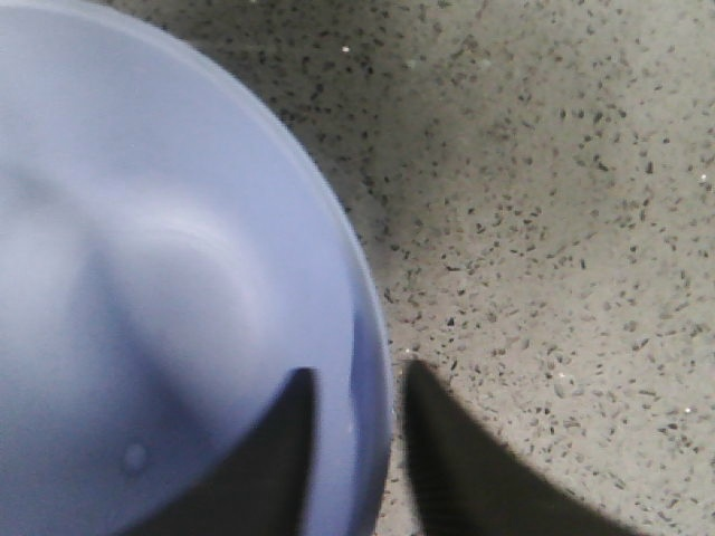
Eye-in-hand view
Could you work out the distance between the spot at <145, 174> and the spot at <275, 503>? Report lengths in cm. A rough figure will do.
=> 11
Compute the norm of the vector from the spot at <449, 37> to the spot at <469, 309>. Report lengths in cm. A rough figure will do.
=> 8
How do the spot at <275, 503> and the spot at <640, 317> compare, which is closer to the camera?
=> spot at <275, 503>
Depth estimate for the spot at <277, 194>, please. Report lengths in cm. A rough figure will do.
=> 14
